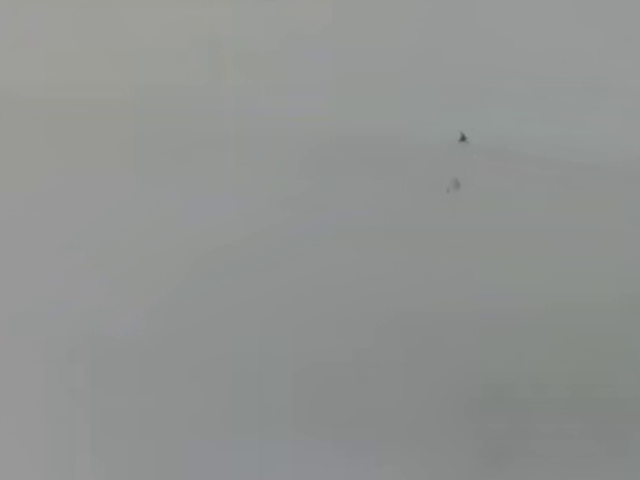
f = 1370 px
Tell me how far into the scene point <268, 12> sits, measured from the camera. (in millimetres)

542

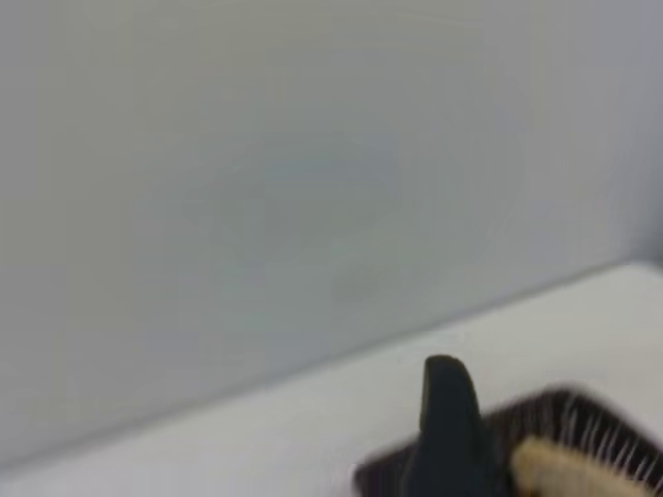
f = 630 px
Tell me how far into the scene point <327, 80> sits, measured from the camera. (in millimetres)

637

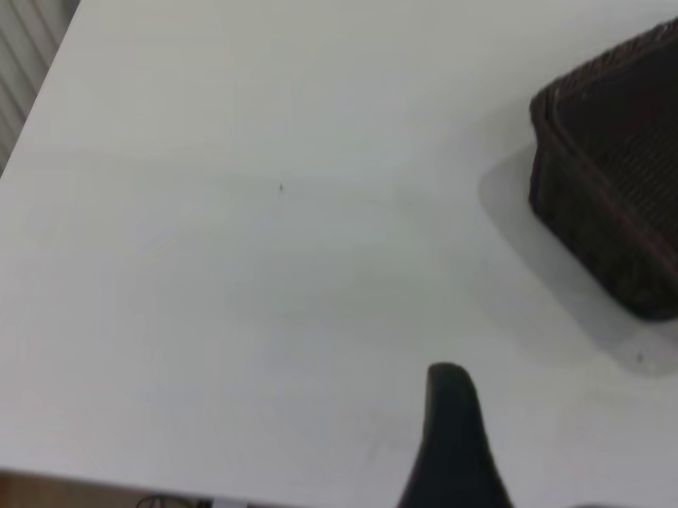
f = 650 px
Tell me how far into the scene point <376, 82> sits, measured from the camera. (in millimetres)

557

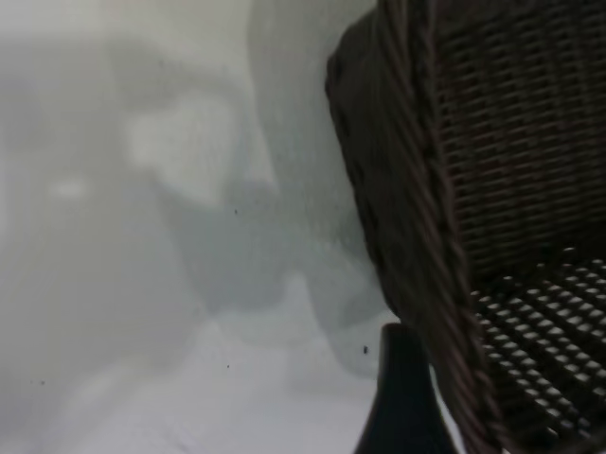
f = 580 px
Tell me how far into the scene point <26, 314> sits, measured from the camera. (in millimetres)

229

